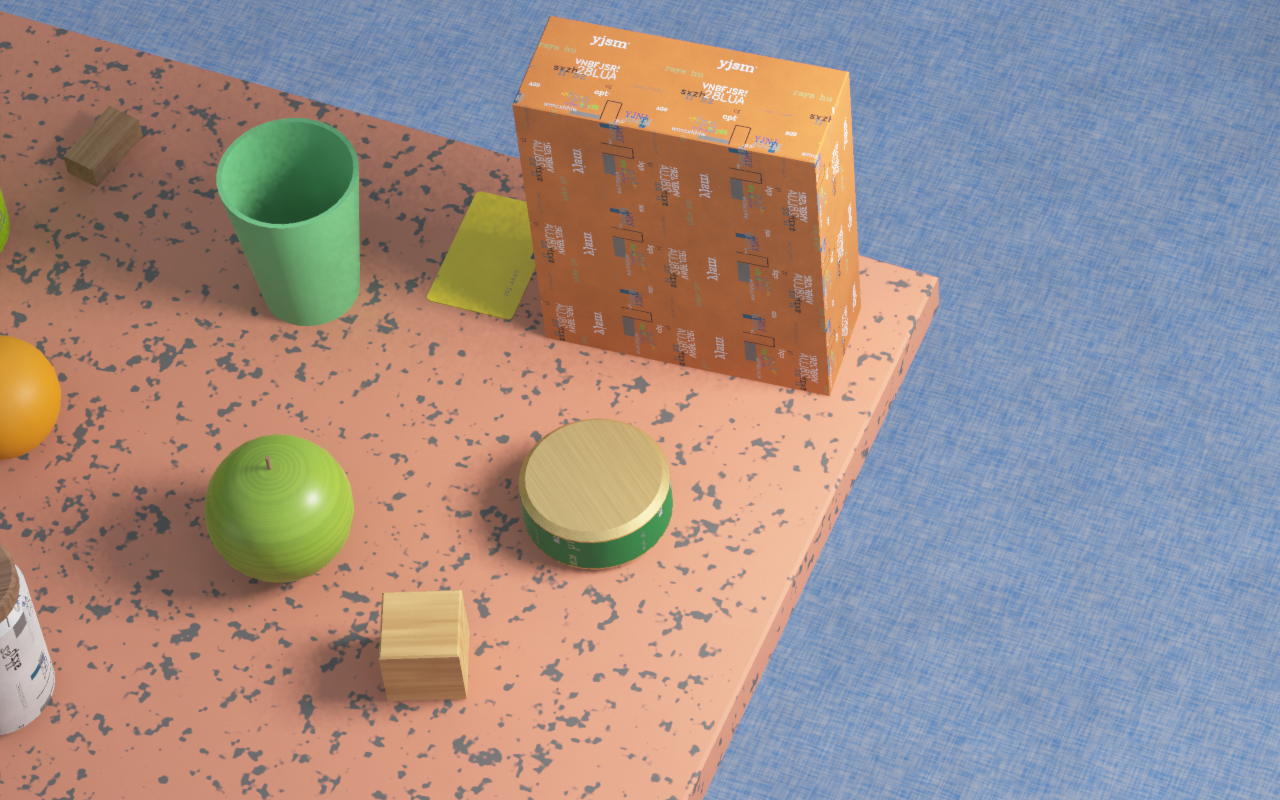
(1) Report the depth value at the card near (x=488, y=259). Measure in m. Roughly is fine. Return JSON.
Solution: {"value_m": 2.6}
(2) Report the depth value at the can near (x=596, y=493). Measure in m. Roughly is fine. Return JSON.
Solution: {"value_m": 2.5}
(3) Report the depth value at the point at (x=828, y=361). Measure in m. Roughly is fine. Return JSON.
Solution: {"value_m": 2.5}
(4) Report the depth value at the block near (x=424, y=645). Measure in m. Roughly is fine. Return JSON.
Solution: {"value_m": 2.4}
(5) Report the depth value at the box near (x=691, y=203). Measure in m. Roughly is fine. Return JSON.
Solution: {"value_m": 2.5}
